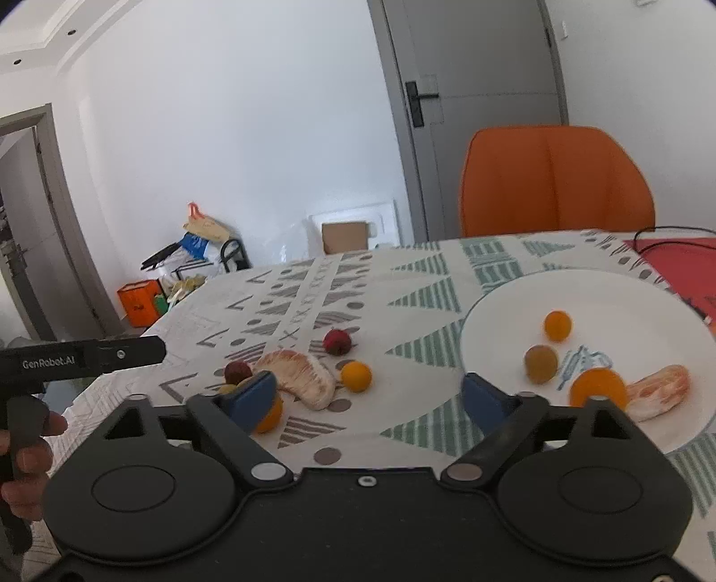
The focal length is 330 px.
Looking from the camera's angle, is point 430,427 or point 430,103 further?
point 430,103

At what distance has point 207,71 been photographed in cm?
138.6

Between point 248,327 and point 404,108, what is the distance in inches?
55.51

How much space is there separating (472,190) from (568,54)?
47.01 inches

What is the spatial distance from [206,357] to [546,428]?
1.101 feet

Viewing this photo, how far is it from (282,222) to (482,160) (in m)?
1.35

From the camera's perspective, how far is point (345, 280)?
16.91 inches

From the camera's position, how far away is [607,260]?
328 mm

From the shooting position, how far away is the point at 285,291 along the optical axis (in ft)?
1.44

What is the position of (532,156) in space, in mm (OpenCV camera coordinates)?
(361, -305, 626)

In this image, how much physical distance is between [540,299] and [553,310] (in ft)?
0.05

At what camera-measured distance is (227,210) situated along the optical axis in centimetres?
178.1

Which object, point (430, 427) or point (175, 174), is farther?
point (175, 174)

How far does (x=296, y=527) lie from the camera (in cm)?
4.3

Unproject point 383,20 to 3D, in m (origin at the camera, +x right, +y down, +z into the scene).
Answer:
(0.072, -1.298, 1.182)

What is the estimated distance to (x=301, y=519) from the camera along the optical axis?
0.04m

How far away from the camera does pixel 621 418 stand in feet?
0.21

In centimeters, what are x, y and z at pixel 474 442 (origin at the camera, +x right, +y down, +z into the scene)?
(6.5, 9.0, 18.5)

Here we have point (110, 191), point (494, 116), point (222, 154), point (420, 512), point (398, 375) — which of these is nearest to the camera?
point (420, 512)

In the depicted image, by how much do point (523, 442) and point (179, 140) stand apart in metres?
2.14

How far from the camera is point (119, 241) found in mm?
1998

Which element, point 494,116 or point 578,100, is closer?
point 578,100

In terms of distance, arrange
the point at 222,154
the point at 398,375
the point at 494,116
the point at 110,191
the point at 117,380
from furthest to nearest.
the point at 110,191, the point at 222,154, the point at 494,116, the point at 117,380, the point at 398,375
